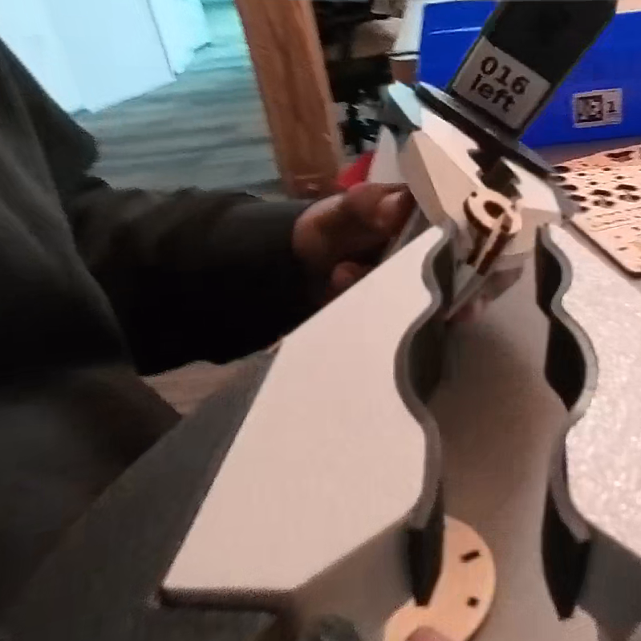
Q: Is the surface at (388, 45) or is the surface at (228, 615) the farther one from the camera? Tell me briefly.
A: The surface at (388, 45), I'd say.
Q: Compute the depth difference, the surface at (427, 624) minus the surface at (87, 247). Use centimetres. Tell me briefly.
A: Around -19.5 centimetres, I think.
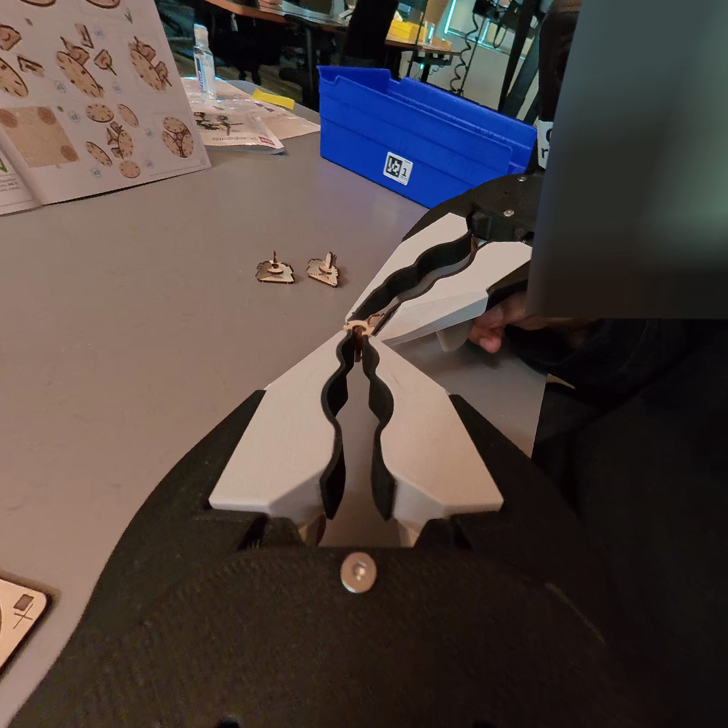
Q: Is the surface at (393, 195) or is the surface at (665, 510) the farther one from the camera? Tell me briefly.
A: The surface at (393, 195), I'd say.
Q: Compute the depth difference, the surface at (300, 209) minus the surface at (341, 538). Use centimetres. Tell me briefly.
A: Around 20.6 centimetres, I think.
